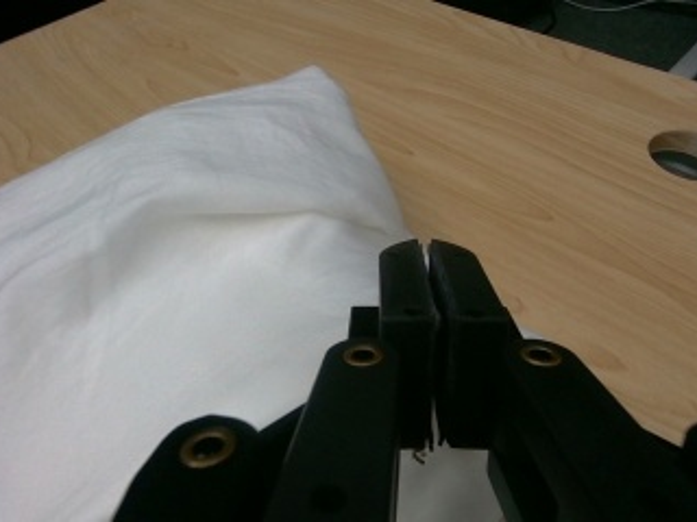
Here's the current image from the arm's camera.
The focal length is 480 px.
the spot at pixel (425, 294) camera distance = 8 cm
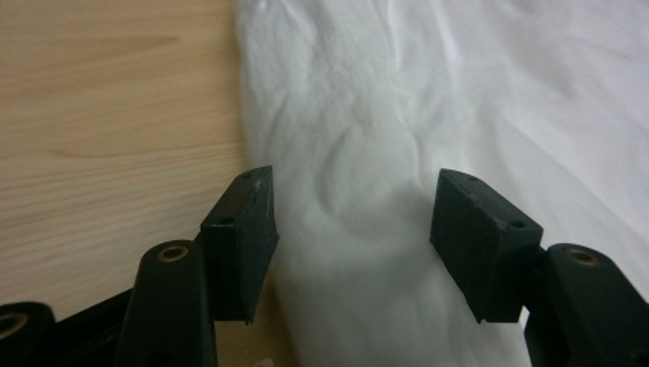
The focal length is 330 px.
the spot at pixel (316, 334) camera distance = 10 cm
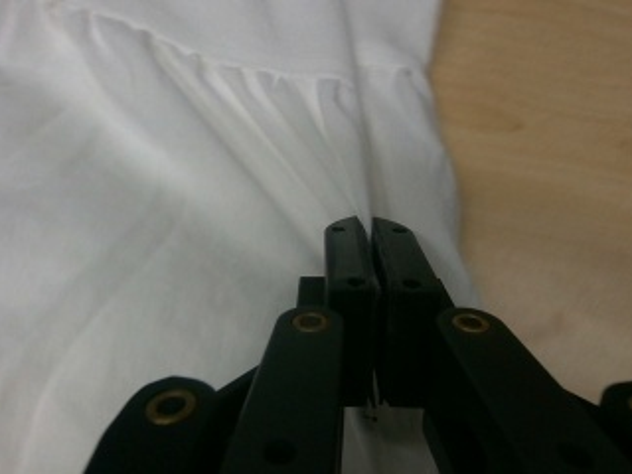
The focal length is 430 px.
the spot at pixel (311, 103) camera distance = 14 cm
